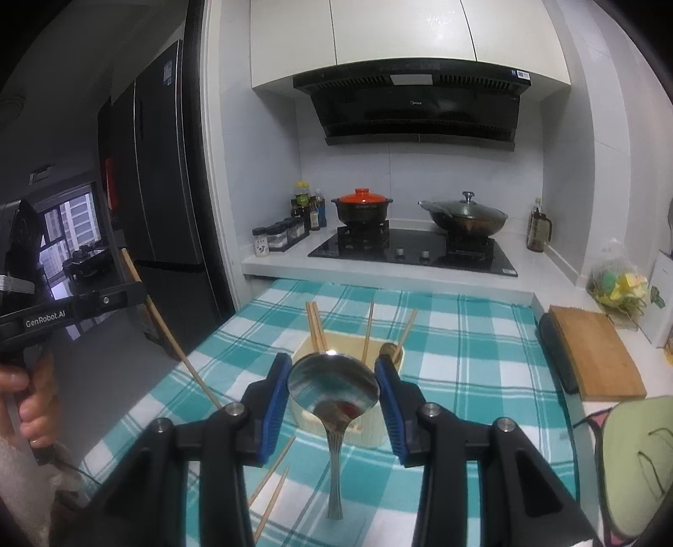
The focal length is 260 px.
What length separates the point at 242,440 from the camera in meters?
0.064

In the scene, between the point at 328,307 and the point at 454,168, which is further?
the point at 454,168

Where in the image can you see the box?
(306,347)

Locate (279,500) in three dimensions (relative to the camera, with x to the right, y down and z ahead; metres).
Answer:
(-0.074, 0.292, 0.268)

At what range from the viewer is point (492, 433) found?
6.0cm

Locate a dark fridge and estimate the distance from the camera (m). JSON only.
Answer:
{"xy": [168, 189], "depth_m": 0.866}

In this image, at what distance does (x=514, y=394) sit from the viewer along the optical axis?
1.228 feet

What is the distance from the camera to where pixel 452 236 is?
2.838 ft

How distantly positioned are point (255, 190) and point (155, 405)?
2.798ft

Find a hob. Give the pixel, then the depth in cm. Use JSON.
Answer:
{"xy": [412, 252], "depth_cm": 89.3}

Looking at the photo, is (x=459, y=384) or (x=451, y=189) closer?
(x=459, y=384)

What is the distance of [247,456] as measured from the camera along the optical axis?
0.060 m

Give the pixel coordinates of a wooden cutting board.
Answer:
[592, 349]

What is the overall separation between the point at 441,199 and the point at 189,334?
1.481 metres

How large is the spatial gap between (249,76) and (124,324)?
253.9cm

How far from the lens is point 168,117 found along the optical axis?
0.702 m

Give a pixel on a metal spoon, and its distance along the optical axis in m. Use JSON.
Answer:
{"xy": [332, 391], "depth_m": 0.102}

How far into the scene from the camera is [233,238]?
0.888 meters

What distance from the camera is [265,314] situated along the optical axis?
2.346ft

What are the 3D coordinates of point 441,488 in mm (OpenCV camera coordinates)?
(26, 47, 43)

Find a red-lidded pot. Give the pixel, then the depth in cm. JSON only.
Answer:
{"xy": [362, 206], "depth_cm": 91.9}

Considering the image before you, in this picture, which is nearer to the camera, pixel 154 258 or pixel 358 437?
pixel 358 437

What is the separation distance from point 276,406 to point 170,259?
4.100 ft
